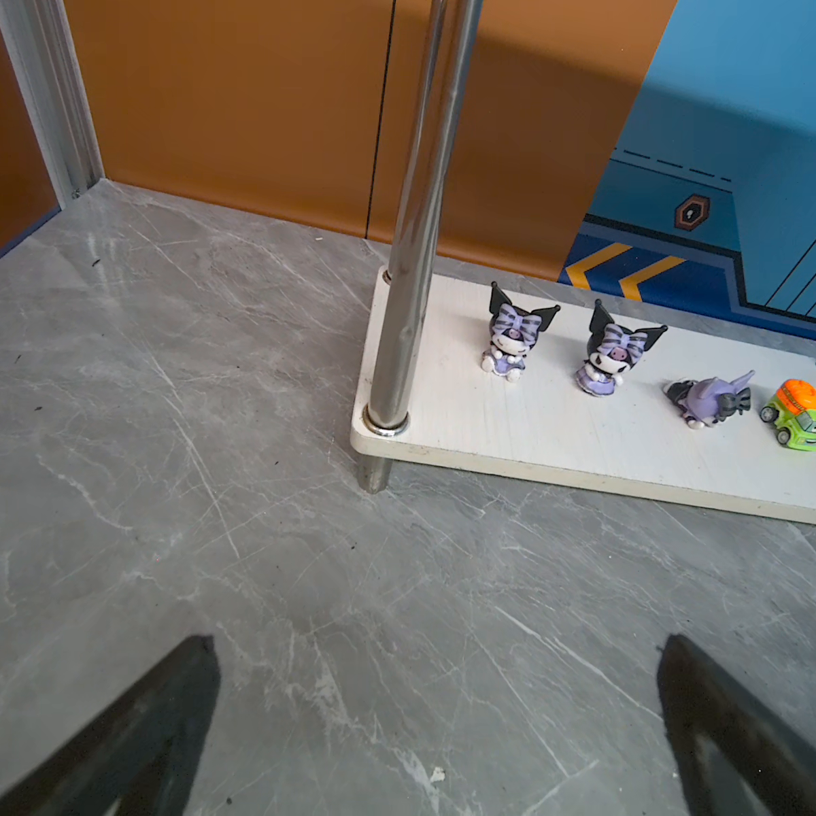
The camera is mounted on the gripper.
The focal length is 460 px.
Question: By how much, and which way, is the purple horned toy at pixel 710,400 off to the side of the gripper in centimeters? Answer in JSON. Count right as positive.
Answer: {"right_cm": 20.1}

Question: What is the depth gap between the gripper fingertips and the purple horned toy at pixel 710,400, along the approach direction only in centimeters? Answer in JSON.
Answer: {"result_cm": 24.1}

